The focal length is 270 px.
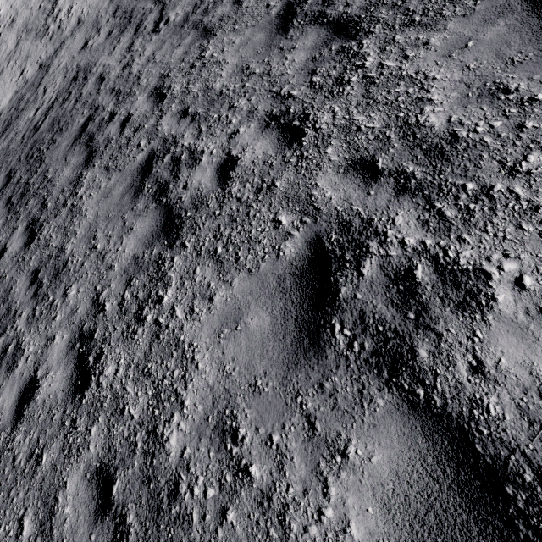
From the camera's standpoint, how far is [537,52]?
2705mm

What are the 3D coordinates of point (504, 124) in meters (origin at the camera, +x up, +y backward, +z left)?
(1.36, -2.52, -2.17)

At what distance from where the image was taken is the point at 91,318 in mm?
3768

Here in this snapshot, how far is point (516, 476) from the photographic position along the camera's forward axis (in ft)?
5.11

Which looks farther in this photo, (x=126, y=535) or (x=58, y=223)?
(x=58, y=223)

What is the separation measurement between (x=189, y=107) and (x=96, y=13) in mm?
12187

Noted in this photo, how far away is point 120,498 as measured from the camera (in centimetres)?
246

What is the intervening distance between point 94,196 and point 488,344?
637cm

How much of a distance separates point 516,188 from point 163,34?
980 centimetres

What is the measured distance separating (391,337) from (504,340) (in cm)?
70

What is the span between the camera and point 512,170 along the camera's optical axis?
231 cm

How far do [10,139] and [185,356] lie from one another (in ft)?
41.6

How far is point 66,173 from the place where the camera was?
647cm

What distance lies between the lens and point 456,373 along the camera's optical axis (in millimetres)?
1867

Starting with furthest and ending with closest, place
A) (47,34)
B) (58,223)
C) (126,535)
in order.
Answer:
(47,34) → (58,223) → (126,535)

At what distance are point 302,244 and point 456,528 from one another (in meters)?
2.30

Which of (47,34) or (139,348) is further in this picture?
(47,34)

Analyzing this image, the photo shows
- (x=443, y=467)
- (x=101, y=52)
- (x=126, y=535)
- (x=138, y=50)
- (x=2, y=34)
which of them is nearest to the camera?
(x=443, y=467)

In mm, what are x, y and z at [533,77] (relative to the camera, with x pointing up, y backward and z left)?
(1862, -2607, -2522)

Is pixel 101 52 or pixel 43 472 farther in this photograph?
pixel 101 52

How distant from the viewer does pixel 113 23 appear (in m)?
10.7

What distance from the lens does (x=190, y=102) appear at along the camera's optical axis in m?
5.36

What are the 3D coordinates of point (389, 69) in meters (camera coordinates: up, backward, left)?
(2.58, -3.47, -1.52)
